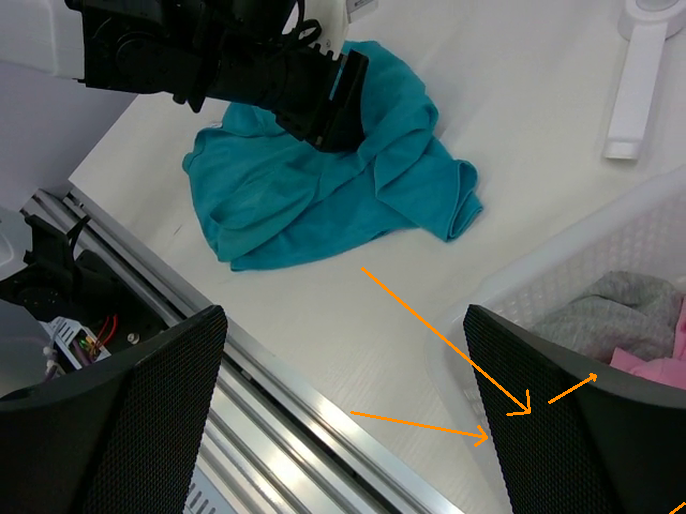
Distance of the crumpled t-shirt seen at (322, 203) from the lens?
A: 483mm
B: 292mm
A: 483mm
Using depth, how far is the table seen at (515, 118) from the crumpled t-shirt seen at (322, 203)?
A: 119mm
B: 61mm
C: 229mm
C: 229mm
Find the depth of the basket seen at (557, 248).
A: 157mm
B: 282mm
B: 282mm
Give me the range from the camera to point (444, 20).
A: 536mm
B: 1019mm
A: 536mm
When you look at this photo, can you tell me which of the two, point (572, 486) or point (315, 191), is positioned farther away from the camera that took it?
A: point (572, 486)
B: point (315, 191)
B: point (315, 191)
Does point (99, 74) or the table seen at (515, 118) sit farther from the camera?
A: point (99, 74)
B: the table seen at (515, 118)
B: the table seen at (515, 118)
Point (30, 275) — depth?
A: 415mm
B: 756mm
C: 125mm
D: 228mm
A: 415mm
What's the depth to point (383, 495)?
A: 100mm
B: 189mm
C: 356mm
C: 356mm
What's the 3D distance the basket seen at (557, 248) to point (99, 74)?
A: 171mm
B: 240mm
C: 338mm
C: 338mm
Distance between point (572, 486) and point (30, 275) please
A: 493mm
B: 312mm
A: 493mm
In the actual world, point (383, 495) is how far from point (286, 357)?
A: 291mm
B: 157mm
B: 157mm
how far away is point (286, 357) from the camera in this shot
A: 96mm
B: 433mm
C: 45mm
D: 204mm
B: 433mm
